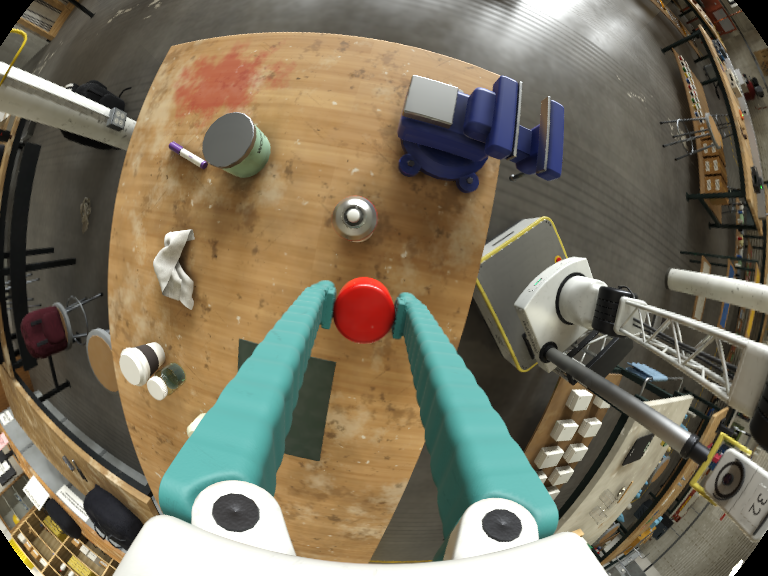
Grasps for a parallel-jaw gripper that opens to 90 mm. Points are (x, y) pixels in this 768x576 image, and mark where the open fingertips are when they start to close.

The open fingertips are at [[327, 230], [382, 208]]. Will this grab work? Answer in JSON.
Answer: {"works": true}

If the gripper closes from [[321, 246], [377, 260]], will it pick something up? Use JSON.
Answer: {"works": false, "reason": "misses"}

